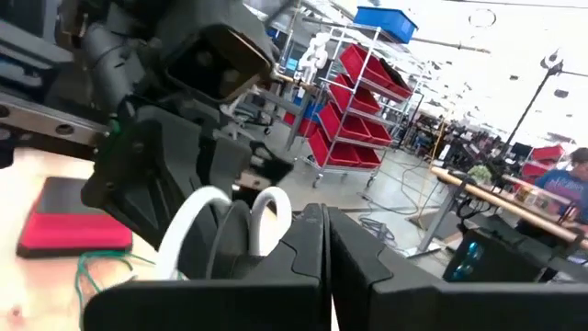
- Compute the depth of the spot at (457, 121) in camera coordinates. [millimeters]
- I'd estimate 5015mm.
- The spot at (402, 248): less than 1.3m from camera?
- Nope
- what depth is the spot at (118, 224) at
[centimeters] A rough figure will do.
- It's 37cm away.
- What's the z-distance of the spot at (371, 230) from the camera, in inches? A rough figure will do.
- The depth is 107in.
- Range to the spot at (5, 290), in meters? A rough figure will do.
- The spot at (5, 290) sits about 0.29m away.
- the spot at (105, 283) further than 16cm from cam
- Yep
